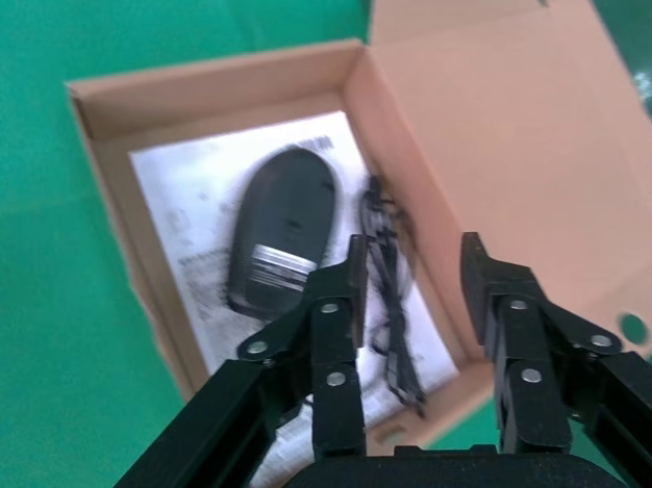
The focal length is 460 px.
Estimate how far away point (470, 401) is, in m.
0.262
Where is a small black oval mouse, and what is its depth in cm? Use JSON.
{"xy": [264, 280], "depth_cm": 21.9}
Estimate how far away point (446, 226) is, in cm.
29.4
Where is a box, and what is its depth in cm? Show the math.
Position in the image: (516, 149)
Endpoints: (355, 40), (479, 406)
Apparent span = √((479 - 355)² + (406 - 40)²) = 386 px
Physical span ≈ 24.4 cm
Distance = focal length × physical span / apparent span = 460 × 24.4 / 386 = 29.1 cm
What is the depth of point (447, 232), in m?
0.296
